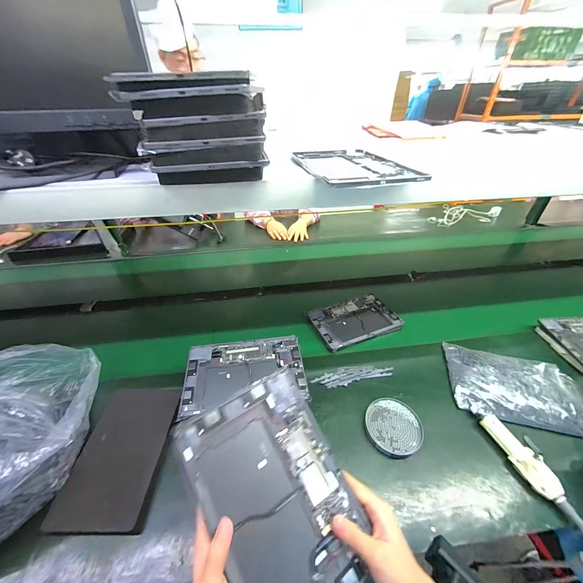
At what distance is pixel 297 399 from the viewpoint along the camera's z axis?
381 millimetres

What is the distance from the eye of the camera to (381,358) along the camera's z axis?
68.2 cm

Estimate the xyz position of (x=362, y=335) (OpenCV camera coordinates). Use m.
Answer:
(0.200, 0.124, 0.739)

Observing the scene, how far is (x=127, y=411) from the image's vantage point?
0.56 meters

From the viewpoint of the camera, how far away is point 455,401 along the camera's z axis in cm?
59.4

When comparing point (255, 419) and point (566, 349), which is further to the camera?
point (566, 349)

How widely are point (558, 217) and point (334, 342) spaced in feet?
6.19

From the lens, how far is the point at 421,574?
0.29m

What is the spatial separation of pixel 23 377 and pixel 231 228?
119.3 centimetres

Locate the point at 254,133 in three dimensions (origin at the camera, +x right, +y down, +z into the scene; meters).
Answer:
(-0.052, -0.220, 0.365)

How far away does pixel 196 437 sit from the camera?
1.063 feet

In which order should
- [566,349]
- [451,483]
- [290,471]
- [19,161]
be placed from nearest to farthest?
1. [290,471]
2. [19,161]
3. [451,483]
4. [566,349]

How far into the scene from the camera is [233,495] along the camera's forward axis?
1.020 feet

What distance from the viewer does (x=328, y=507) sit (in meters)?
0.33

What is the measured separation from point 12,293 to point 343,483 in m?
1.36

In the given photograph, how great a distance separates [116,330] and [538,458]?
1074mm

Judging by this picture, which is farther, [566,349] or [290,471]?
[566,349]

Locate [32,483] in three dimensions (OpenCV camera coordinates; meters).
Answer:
(-0.403, 0.298, 0.407)

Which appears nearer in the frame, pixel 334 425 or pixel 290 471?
pixel 290 471

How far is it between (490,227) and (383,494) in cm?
137.5

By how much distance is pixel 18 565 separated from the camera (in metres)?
0.39

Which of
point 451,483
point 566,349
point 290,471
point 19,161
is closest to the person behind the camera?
point 290,471

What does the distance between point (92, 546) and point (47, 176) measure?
58.5 cm
